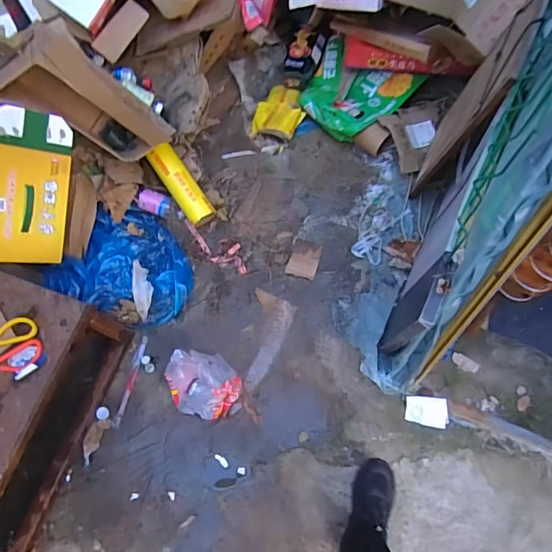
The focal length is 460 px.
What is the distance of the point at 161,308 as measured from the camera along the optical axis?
4.541ft

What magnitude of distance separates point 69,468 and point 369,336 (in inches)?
35.65

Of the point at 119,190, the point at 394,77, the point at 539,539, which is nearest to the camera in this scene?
the point at 539,539

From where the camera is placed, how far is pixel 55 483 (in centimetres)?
122.3

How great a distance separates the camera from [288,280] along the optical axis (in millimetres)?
1406

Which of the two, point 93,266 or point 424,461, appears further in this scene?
point 93,266

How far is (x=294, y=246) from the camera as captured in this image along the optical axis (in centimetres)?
143.9

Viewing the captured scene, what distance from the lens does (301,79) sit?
151.2cm

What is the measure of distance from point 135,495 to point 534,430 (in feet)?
3.589

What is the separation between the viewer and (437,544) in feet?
3.828

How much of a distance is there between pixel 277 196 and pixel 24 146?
2.412 feet

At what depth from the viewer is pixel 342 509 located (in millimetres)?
1194

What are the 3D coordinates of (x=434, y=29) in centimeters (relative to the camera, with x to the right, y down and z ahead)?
(45.0, -70.0, 130.0)

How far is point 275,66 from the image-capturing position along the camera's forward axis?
1647 millimetres

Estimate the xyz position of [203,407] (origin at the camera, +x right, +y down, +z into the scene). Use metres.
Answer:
(-0.195, 0.355, 1.237)

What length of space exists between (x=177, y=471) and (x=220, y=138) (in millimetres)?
1077

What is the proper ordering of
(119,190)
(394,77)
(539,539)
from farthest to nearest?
(394,77) → (119,190) → (539,539)

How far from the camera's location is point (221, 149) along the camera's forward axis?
1560mm

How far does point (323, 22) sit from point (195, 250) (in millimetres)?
896

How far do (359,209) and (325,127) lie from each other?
0.992 feet

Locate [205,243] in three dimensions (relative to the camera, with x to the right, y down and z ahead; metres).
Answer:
(-0.226, -0.104, 1.461)

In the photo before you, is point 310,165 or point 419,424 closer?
point 419,424

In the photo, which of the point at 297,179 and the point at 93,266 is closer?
the point at 93,266
